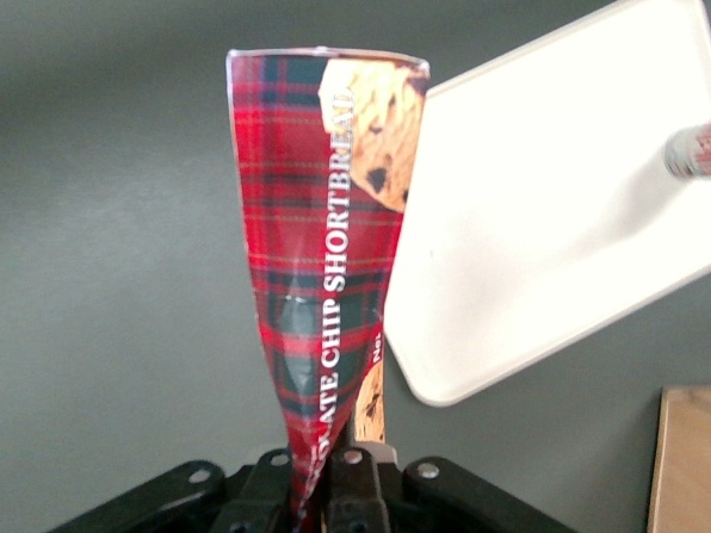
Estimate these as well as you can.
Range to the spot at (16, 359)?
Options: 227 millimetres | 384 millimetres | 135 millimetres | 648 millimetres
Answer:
384 millimetres
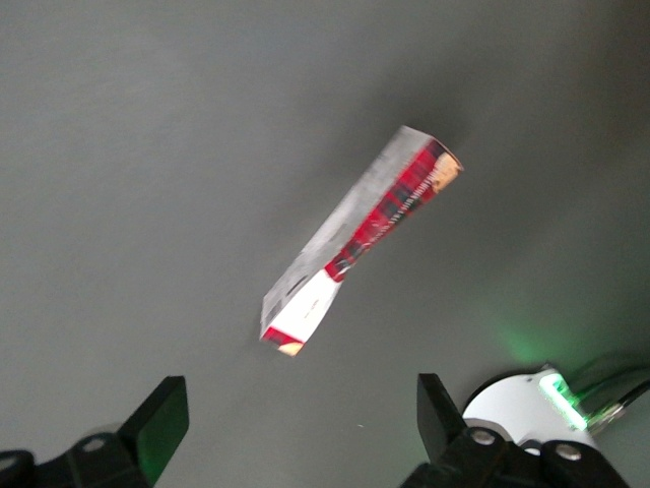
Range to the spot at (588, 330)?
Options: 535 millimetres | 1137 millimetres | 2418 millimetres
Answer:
535 millimetres
